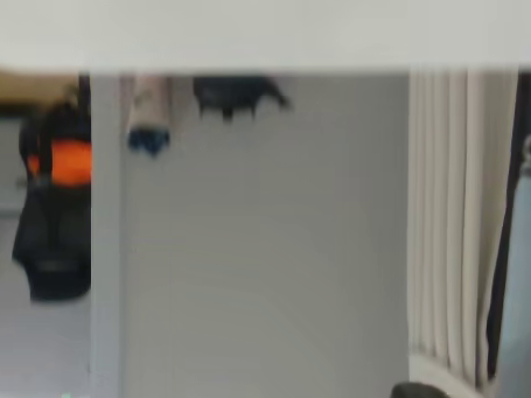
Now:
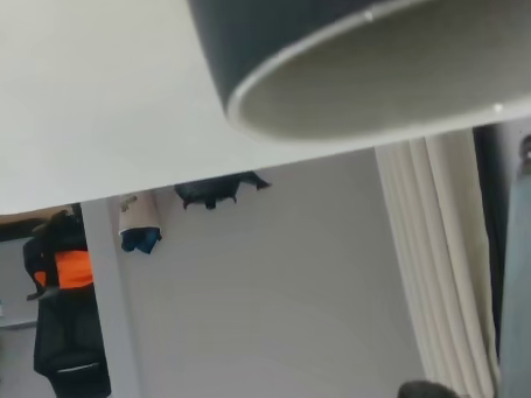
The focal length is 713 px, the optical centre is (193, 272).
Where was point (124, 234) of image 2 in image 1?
[132, 129]
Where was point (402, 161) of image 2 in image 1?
[438, 104]
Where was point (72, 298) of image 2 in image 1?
[61, 194]
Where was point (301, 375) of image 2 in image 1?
[285, 307]
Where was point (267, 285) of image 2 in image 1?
[269, 211]
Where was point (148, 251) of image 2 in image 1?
[154, 153]
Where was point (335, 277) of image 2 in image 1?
[339, 215]
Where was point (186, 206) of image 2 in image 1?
[202, 110]
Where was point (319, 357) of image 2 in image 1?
[306, 293]
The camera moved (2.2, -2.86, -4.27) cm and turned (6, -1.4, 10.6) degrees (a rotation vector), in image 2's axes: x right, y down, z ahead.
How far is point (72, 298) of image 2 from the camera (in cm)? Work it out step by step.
Match in image 1: (61, 194)
Lens distortion: small
Corrected for the turn = (61, 194) rotated by (-6, 1.4, -10.6) degrees = (74, 292)
Shift in y = 292 - 298 = -6 px, too small to triangulate
Depth ≈ 324.2 cm
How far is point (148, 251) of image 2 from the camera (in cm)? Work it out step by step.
Match in image 1: (154, 153)
Lens distortion: small
Corrected for the turn = (154, 153) rotated by (-6, 1.4, -10.6) degrees = (158, 236)
Shift in y = 236 - 251 = -15 px
Pixels from centre = 236 - 272 = -36 px
Depth = (focal length * move down - pixels from centre * move ahead) / shift = (713 * (-2.86) - (-36) * (-4.27)) / (-15) = (-2039.18 - 153.72) / (-15) = -2192.9 / (-15) = 146.2 cm
